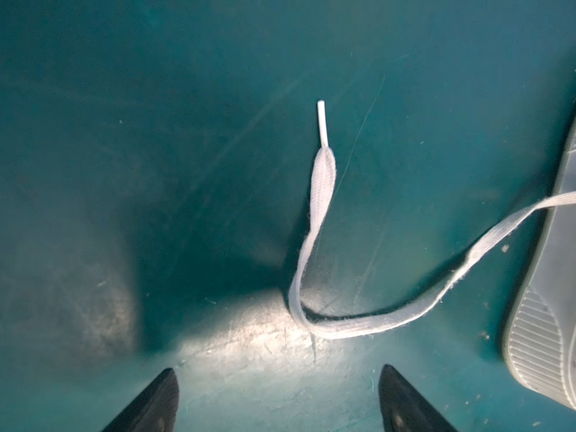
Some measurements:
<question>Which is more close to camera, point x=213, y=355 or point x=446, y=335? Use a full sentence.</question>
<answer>Of point x=446, y=335 and point x=213, y=355, the one nearer the lens is point x=213, y=355.</answer>
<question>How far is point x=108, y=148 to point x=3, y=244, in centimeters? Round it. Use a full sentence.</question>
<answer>The segment joining point x=108, y=148 and point x=3, y=244 has a length of 5 cm.</answer>
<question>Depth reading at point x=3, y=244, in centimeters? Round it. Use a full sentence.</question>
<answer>In camera coordinates, point x=3, y=244 has a depth of 8 cm.</answer>
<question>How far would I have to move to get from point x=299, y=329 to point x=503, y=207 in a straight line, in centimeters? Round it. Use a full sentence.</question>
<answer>The estimated distance from point x=503, y=207 to point x=299, y=329 is 15 cm.</answer>
